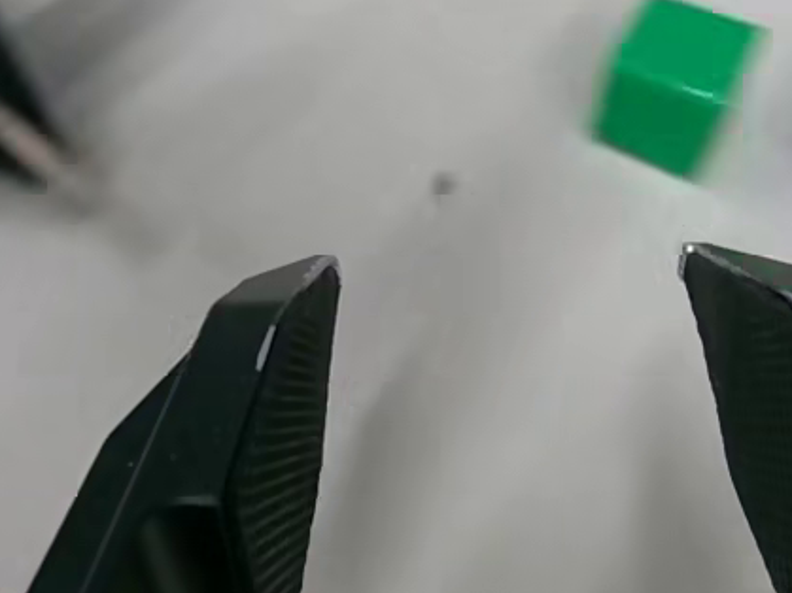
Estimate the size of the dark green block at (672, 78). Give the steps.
True size ≈ 3.7 cm
Edge pixels: (638, 157), (704, 9)
Size in the image = √((704 − 638)² + (157 − 9)²) = 162 px
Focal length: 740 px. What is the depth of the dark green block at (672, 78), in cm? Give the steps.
Distance from the camera = focal length × true size / size in the image = 740 × 3.7 / 162 = 16.9 cm
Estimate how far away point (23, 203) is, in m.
0.170
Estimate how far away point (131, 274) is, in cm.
16.1
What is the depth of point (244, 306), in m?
0.075
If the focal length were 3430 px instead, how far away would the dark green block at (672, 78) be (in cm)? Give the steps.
Distance from the camera = focal length × true size / size in the image = 3430 × 3.7 / 162 = 78.3 cm
